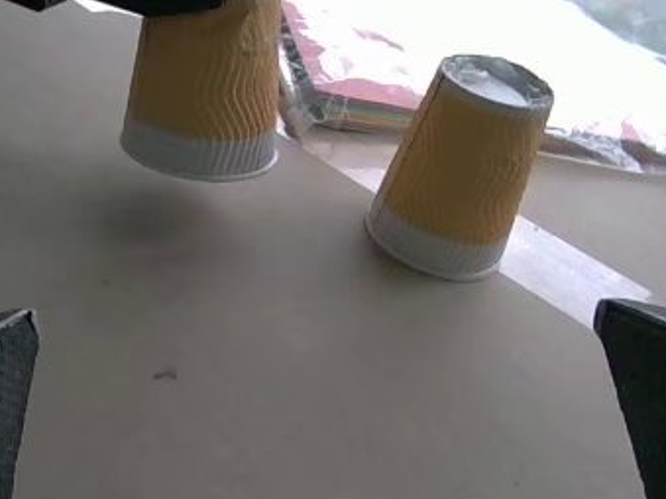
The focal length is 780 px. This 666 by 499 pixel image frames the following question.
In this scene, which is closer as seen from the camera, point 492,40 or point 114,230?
point 114,230

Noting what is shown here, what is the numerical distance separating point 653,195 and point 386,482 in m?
0.293

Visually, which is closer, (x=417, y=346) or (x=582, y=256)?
(x=417, y=346)

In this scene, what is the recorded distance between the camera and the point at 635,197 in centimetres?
46.1

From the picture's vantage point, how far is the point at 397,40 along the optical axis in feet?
1.735

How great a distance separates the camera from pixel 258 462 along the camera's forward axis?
9.73 inches

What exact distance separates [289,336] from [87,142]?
0.159 meters

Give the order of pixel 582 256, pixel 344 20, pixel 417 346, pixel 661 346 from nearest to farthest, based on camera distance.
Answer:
pixel 661 346, pixel 417 346, pixel 582 256, pixel 344 20

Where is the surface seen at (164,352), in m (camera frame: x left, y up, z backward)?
(0.061, -0.037, -0.277)

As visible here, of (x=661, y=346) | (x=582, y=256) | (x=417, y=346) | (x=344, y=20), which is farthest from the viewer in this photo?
(x=344, y=20)

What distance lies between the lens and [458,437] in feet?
0.906

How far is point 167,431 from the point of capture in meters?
0.249

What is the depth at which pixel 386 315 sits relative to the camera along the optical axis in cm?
32.3

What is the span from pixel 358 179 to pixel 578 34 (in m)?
0.285

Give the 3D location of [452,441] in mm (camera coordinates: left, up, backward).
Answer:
(-41, -66, -274)

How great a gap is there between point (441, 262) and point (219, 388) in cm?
13.1

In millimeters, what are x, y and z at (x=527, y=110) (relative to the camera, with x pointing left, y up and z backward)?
(-79, 57, -328)

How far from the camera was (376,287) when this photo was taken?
0.338 metres

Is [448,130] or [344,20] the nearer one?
[448,130]

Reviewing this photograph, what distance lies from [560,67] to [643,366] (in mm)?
490

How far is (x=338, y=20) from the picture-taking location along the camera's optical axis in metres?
0.537

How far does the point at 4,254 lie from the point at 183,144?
8.5cm

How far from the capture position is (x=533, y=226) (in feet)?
1.334
